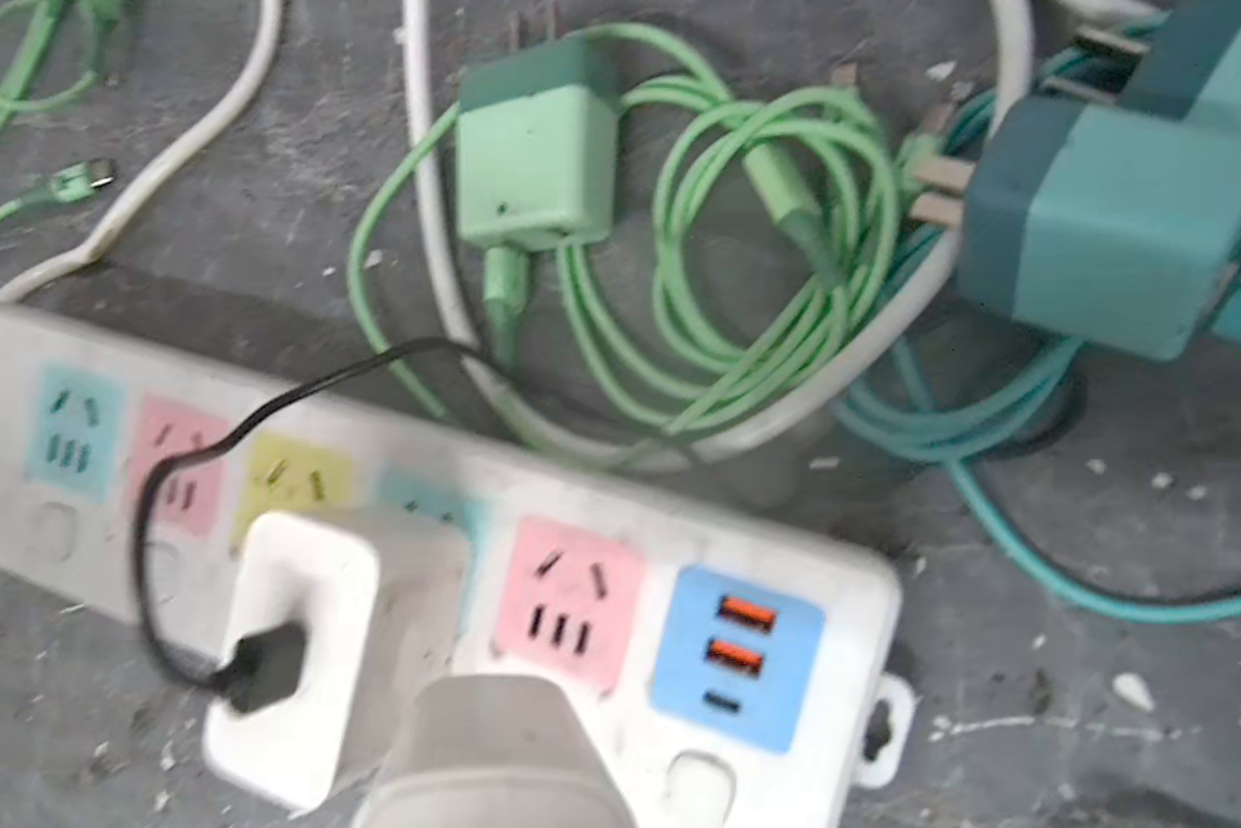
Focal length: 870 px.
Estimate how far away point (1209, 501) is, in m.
0.20
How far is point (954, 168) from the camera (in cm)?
19.1
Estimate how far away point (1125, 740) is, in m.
0.20
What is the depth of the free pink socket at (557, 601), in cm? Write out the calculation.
Actual span ≈ 3.3 cm
Endpoints: (503, 587), (632, 621)
Span in pixels = √((632 − 503)² + (621 − 587)²) = 133 px
Depth = focal length × actual span ÷ span in pixels = 870 × 3.3 ÷ 133 = 21.6 cm
